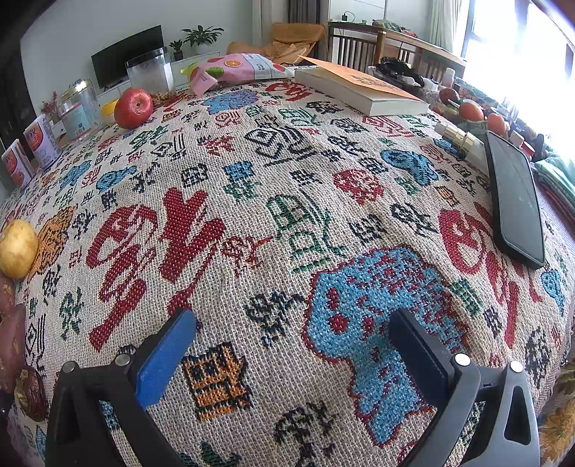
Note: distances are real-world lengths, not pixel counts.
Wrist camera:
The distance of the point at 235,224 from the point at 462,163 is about 10.3 in.
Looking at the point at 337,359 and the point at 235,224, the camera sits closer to the point at 337,359.
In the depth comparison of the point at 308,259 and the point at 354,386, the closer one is the point at 354,386.
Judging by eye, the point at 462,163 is 8.1 in from the camera.
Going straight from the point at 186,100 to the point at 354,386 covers 17.7 in.
